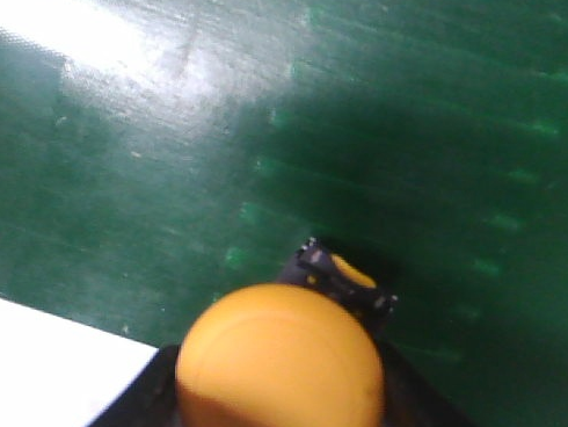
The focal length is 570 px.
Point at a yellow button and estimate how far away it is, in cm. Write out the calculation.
Location: (279, 376)
Edge pixels: (177, 389), (383, 389)
Span in the image = 383 - 177 = 206 px
Actual span ≈ 3.6 cm
Depth = focal length × actual span / span in the image = 570 × 3.6 / 206 = 10.0 cm
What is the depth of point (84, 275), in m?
0.17
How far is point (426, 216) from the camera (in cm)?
17.2
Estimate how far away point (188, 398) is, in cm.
10.0
